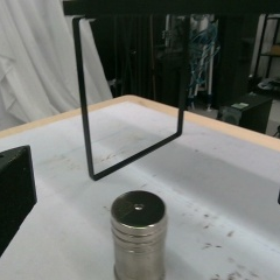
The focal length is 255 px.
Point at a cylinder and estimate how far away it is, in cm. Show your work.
Position in the image: (138, 234)
Edges: (112, 235), (166, 235)
Apparent span = 166 - 112 = 54 px
Physical span ≈ 3.8 cm
Distance = focal length * physical span / apparent span = 255 * 3.8 / 54 = 17.9 cm
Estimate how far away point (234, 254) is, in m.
0.235
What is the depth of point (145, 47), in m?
1.683
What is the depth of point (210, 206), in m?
0.296
